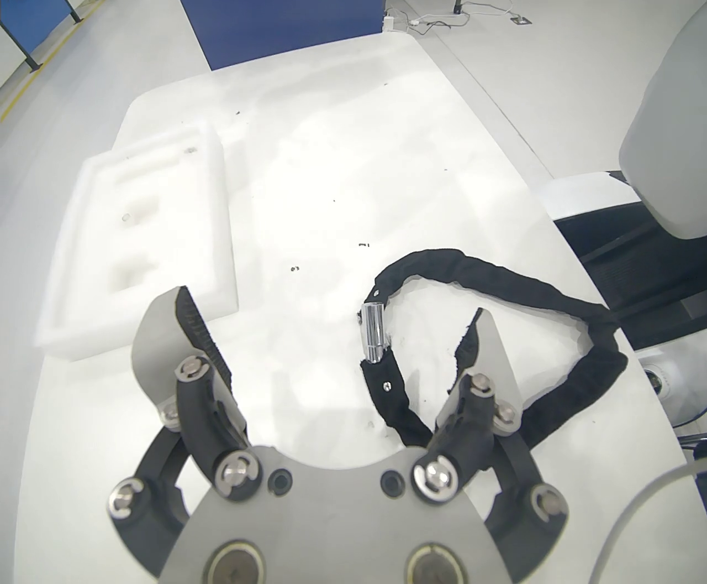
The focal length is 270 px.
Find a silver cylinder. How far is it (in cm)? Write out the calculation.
Location: (374, 339)
Edges: (370, 302), (377, 362)
Size in the image = √((377 − 370)² + (362 − 302)²) = 60 px
Physical size ≈ 4.9 cm
Depth = focal length × physical size ÷ size in the image = 270 × 4.9 ÷ 60 = 22.1 cm
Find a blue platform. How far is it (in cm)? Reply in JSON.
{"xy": [234, 31], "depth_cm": 53.0}
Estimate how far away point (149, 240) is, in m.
0.30
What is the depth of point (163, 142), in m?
0.38
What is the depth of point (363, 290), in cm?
27.0
